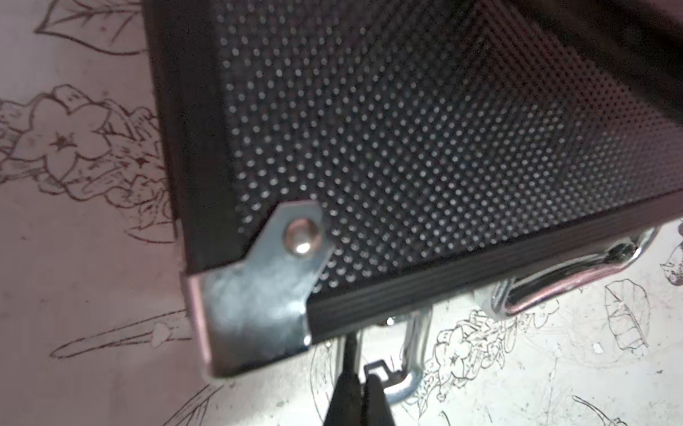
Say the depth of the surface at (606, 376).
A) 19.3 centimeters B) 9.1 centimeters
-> A
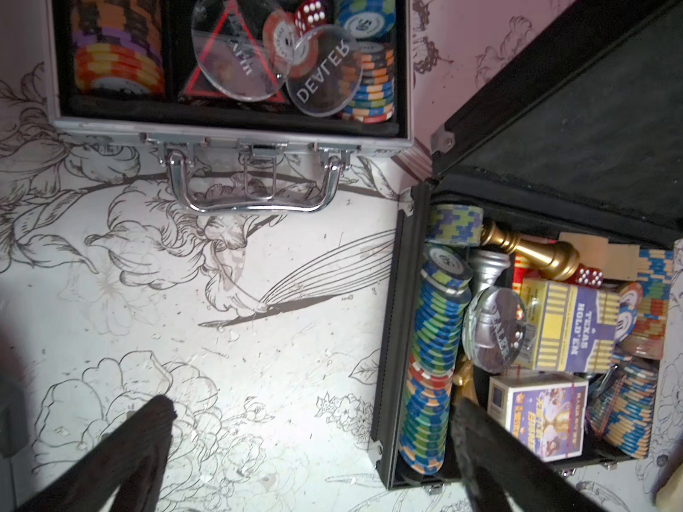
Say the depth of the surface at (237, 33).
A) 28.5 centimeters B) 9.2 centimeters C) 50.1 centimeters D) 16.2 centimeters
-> D
